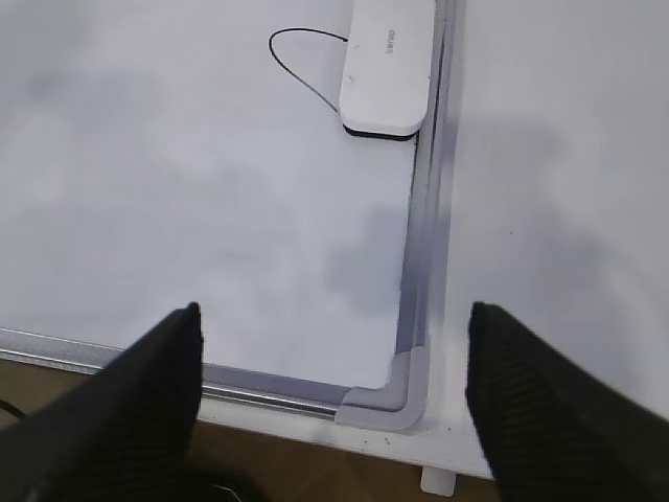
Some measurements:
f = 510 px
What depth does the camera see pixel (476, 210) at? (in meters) 0.351 metres
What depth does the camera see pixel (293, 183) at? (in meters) 0.355 metres
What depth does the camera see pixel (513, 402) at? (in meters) 0.093 metres
